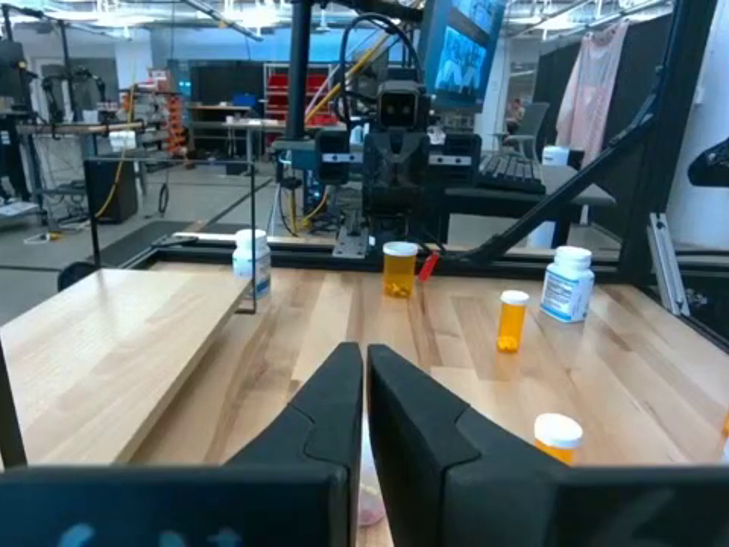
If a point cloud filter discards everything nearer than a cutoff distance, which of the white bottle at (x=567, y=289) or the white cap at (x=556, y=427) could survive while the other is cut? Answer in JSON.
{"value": "the white bottle"}
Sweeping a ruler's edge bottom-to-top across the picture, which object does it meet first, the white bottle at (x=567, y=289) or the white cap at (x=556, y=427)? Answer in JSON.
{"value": "the white cap"}
